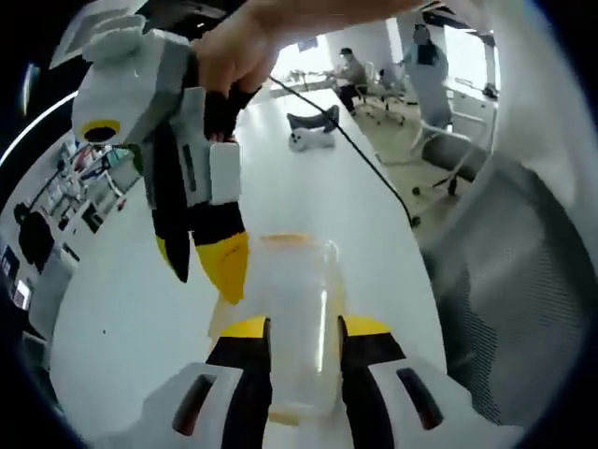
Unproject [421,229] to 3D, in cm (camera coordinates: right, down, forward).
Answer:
(77.9, 3.2, 114.9)

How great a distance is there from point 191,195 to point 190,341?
0.231 metres

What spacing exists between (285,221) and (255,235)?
56 millimetres

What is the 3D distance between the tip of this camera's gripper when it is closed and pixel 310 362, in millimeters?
108

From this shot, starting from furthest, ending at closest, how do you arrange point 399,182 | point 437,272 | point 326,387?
point 399,182, point 437,272, point 326,387

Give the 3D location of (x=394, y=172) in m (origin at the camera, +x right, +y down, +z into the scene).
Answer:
(0.831, -0.478, 1.644)

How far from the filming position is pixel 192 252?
0.323m

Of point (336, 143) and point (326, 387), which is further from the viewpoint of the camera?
point (336, 143)

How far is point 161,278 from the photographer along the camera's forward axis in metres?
0.290

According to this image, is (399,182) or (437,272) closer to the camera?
(437,272)

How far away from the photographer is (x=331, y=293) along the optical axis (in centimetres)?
23.0

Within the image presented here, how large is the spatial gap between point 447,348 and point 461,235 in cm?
14.5

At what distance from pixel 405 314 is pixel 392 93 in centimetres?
345.9

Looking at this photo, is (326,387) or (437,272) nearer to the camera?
(326,387)

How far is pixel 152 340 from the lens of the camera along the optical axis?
0.202 meters

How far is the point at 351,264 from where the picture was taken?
253 mm

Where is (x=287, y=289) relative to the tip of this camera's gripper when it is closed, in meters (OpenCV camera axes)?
(-0.019, 0.032, 0.119)

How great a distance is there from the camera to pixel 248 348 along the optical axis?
0.225ft

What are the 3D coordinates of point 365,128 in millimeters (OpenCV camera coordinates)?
(875, -1362, 2490)

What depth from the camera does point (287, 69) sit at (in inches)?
135.50

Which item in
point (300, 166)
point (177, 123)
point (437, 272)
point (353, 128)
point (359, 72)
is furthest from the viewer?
point (359, 72)

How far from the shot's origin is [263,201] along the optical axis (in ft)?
1.264

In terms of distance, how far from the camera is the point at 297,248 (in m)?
0.289

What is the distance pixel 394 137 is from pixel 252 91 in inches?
101.98

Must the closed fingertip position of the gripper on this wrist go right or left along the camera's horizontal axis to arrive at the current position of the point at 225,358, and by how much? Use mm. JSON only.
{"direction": "left", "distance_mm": 28}

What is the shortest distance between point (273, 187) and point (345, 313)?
0.297 metres

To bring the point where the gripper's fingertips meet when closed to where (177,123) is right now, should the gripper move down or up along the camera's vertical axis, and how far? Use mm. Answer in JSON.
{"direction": "up", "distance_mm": 103}
